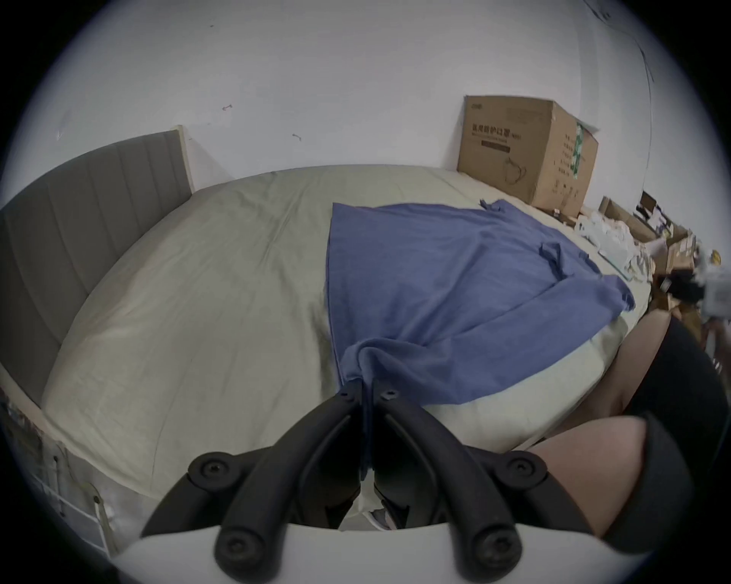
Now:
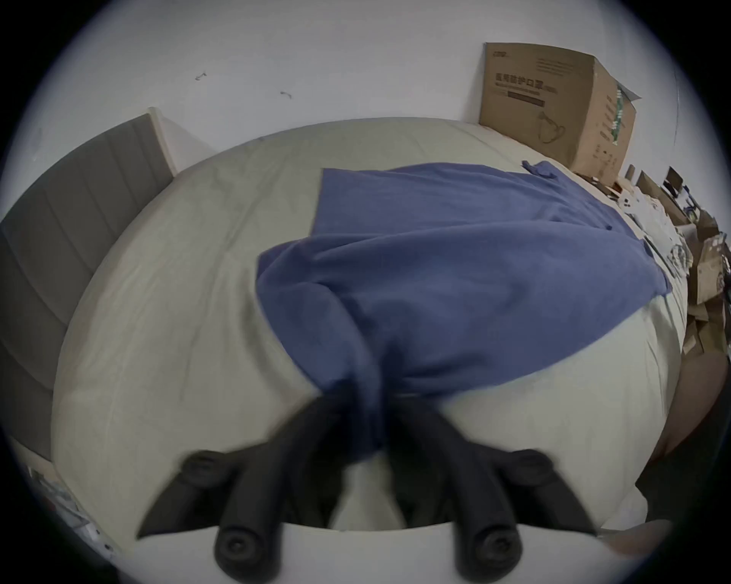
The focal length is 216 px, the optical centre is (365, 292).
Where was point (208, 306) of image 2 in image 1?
[263, 267]
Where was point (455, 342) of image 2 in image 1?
[405, 280]
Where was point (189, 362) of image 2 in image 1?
[252, 292]
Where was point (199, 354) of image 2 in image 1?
[259, 288]
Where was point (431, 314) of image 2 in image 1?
[393, 269]
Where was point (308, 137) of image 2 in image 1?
[315, 177]
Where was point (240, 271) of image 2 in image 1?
[284, 252]
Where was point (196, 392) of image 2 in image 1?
[257, 305]
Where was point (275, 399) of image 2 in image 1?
[312, 302]
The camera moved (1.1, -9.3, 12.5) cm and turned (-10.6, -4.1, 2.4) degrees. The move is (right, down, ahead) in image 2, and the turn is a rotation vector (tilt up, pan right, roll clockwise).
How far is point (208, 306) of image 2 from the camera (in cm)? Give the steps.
Same point in image 1: (263, 267)
Lens distortion: too large to triangulate
Depth ≈ 15.4 cm
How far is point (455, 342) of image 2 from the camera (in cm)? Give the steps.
Same point in image 1: (405, 280)
Lens distortion: small
With the camera's turn undone = (405, 280) rotated by (10.6, 4.1, -2.4) degrees = (421, 236)
Disparity in y = 236 - 342 = -106 px
Pixels from centre = 236 - 292 = -56 px
Depth = (focal length × move down - pixels from centre × move ahead) / disparity = (216 × (-9.3) - (-56) × 12.5) / (-106) = (-2008.8 - (-700)) / (-106) = -1308.8 / (-106) = 12.3 cm
